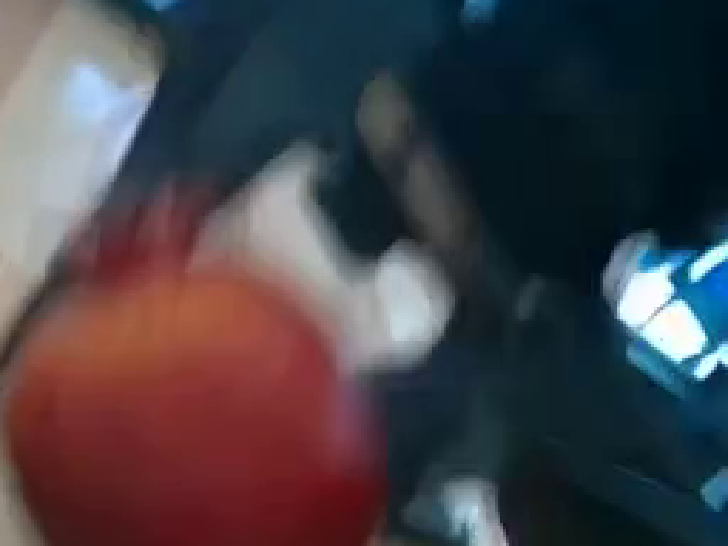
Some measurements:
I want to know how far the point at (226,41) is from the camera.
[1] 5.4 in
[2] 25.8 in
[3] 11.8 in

[1] 5.4 in

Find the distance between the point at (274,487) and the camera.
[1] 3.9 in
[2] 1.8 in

[1] 3.9 in

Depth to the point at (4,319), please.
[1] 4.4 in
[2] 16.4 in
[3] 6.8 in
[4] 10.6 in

[4] 10.6 in

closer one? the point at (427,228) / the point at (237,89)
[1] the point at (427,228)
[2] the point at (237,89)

[2] the point at (237,89)

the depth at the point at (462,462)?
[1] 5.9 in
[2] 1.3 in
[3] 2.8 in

[1] 5.9 in

